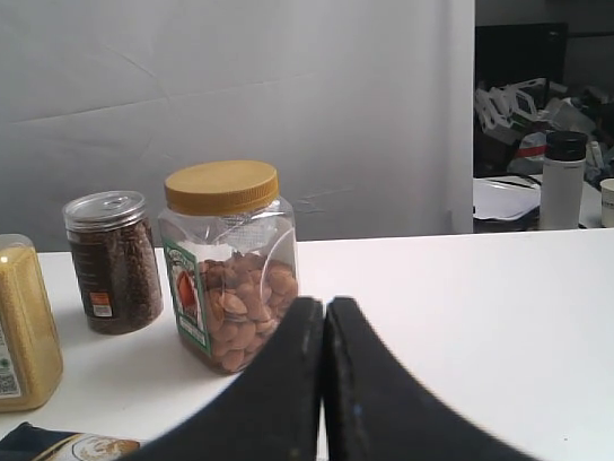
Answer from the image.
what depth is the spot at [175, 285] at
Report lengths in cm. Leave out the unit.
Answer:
49.3
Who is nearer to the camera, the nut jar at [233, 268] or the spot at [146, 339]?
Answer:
nut jar at [233, 268]
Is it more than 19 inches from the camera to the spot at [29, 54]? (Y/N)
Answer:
Y.
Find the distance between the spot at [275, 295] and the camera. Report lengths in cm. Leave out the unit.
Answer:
48.7
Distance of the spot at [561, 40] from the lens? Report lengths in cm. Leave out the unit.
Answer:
331.0
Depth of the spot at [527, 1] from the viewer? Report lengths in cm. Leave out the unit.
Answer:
325.7
